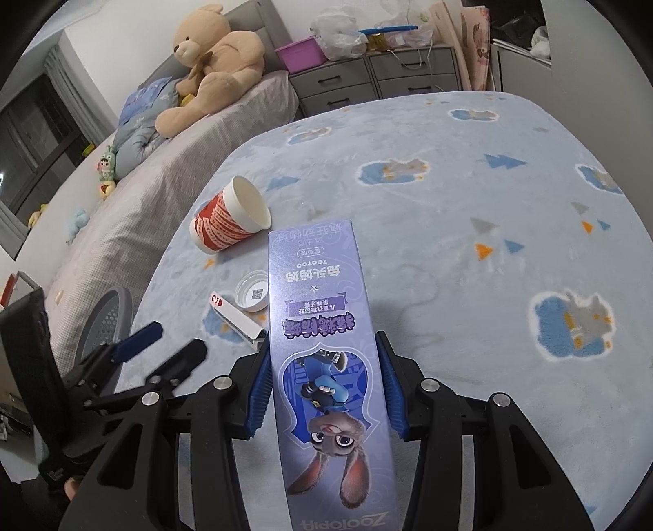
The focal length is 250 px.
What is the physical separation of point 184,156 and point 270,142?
0.390 metres

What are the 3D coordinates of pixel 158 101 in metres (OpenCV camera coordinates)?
(-1.078, -1.107, 1.042)

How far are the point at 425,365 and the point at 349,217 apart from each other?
0.526 feet

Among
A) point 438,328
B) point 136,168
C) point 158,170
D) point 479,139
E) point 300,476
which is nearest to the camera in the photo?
point 300,476

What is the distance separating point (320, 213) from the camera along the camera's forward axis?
10.52 inches

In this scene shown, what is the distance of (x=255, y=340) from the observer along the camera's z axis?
189 millimetres

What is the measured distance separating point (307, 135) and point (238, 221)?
0.897 feet

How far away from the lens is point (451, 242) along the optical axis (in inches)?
7.43

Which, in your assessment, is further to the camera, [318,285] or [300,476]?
[318,285]

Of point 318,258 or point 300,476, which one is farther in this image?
point 318,258

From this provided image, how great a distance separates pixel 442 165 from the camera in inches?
9.68

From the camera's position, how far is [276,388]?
0.299 ft

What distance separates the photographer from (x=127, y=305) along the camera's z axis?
1.008 feet

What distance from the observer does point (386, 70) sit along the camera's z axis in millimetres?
979

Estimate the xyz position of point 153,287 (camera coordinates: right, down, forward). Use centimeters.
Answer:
(-26.7, 2.1, 31.8)

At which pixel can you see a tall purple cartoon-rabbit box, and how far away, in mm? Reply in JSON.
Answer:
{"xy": [322, 326], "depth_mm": 101}

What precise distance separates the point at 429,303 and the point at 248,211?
0.194 m

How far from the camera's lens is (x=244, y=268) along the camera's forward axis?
261mm
